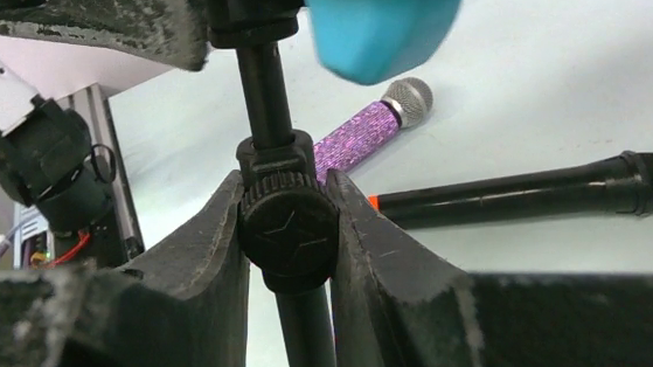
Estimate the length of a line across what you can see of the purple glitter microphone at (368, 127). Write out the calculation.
Actual size: about 4.1 cm
Edge pixels: (357, 113), (383, 145)
Size in pixels = sqrt((383 - 357)^2 + (145 - 113)^2) = 41 px
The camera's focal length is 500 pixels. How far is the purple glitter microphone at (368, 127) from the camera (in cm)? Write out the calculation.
Depth = focal length * actual size / size in pixels = 500 * 4.1 / 41 = 50.0 cm
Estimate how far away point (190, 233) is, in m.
0.10
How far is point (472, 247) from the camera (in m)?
0.41
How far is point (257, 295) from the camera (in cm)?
42.8
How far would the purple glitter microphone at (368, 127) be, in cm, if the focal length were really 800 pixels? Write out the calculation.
Depth = focal length * actual size / size in pixels = 800 * 4.1 / 41 = 80.0 cm
